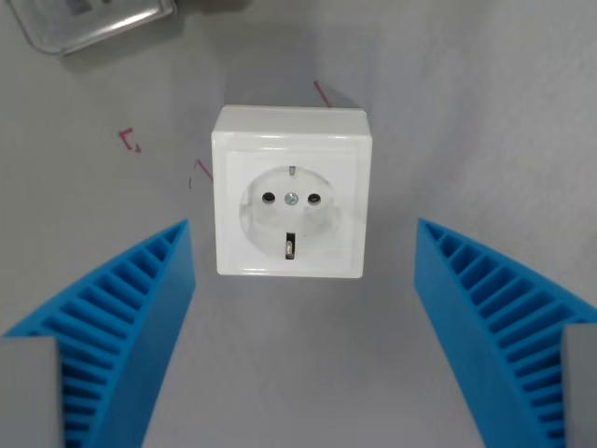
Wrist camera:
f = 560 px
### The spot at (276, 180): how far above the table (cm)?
3.5

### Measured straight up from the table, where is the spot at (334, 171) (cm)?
4.7

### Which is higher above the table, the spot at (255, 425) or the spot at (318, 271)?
spot at (318, 271)

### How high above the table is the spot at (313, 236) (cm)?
4.1

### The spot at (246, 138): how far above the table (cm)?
4.7

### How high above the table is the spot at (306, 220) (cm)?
3.3

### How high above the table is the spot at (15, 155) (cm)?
0.0

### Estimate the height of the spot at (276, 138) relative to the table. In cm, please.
4.7

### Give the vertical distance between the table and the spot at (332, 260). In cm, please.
4.7

